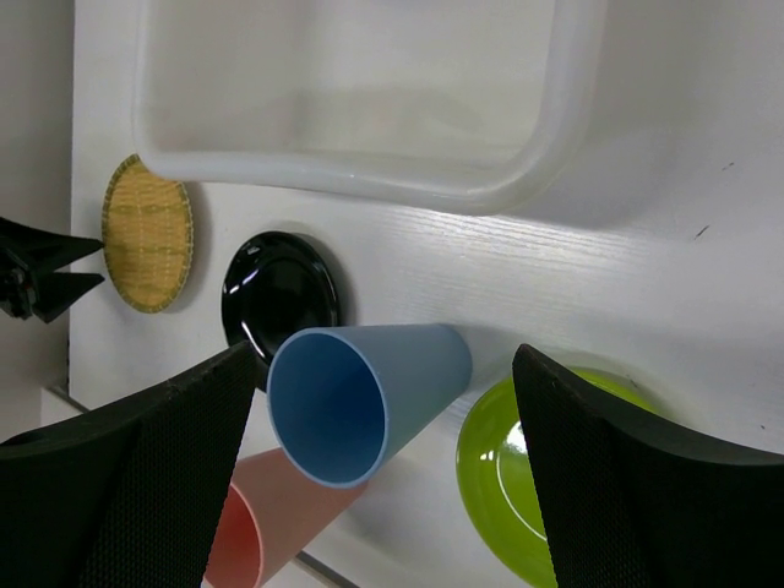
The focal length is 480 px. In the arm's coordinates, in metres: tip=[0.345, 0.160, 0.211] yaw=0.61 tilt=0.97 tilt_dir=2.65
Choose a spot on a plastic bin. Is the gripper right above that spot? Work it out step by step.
Plastic bin: pixel (442, 104)
Spot straight below the gripper: (562, 307)
Gap right in the image ≈ -0.084 m
Gap up in the image ≈ 0.142 m
Image right, in the arm's axes = (cos(yaw), sin(yaw)) = (cos(0.61), sin(0.61)) = (0.820, 0.573)
Image up, in the arm's axes = (-sin(yaw), cos(yaw)) = (-0.573, 0.820)
Move = gap right × image right + gap up × image up = -0.084 × (0.820, 0.573) + 0.142 × (-0.573, 0.820) = (-0.150, 0.068) m
Target = tip + move = (0.345, 0.160) + (-0.150, 0.068) = (0.195, 0.228) m
Length of the move = √((-0.150)² + 0.068²) = 0.165 m
Lined up (within 0.02 m)? 0.165 ≥ 0.02, so no
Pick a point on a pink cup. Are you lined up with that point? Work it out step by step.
Pink cup: pixel (276, 508)
Spot straight below the gripper: (562, 307)
Gap right in the image ≈ -0.152 m
Gap up in the image ≈ -0.132 m
Image right, in the arm's axes = (cos(yaw), sin(yaw)) = (cos(0.61), sin(0.61)) = (0.820, 0.573)
Image up, in the arm's axes = (-sin(yaw), cos(yaw)) = (-0.573, 0.820)
Move = gap right × image right + gap up × image up = -0.152 × (0.820, 0.573) + (-0.132) × (-0.573, 0.820) = (-0.049, -0.195) m
Target = tip + move = (0.345, 0.160) + (-0.049, -0.195) = (0.296, -0.035) m
Length of the move = √((-0.049)² + (-0.195)²) = 0.201 m
Lined up (within 0.02 m)? 0.201 ≥ 0.02, so no
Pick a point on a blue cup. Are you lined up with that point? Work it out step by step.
Blue cup: pixel (352, 391)
Spot straight below the gripper: (562, 307)
Gap right in the image ≈ -0.123 m
Gap up in the image ≈ -0.058 m
Image right, in the arm's axes = (cos(yaw), sin(yaw)) = (cos(0.61), sin(0.61)) = (0.820, 0.573)
Image up, in the arm's axes = (-sin(yaw), cos(yaw)) = (-0.573, 0.820)
Move = gap right × image right + gap up × image up = -0.123 × (0.820, 0.573) + (-0.058) × (-0.573, 0.820) = (-0.068, -0.118) m
Target = tip + move = (0.345, 0.160) + (-0.068, -0.118) = (0.277, 0.042) m
Length of the move = √((-0.068)² + (-0.118)²) = 0.136 m
Lined up (within 0.02 m)? 0.136 ≥ 0.02, so no
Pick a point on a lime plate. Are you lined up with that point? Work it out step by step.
Lime plate: pixel (494, 468)
Spot straight below the gripper: (562, 307)
Gap right in the image ≈ -0.044 m
Gap up in the image ≈ -0.116 m
Image right, in the arm's axes = (cos(yaw), sin(yaw)) = (cos(0.61), sin(0.61)) = (0.820, 0.573)
Image up, in the arm's axes = (-sin(yaw), cos(yaw)) = (-0.573, 0.820)
Move = gap right × image right + gap up × image up = -0.044 × (0.820, 0.573) + (-0.116) × (-0.573, 0.820) = (0.030, -0.120) m
Target = tip + move = (0.345, 0.160) + (0.030, -0.120) = (0.375, 0.040) m
Length of the move = √(0.030² + (-0.120)²) = 0.124 m
Lined up (within 0.02 m)? 0.124 ≥ 0.02, so no
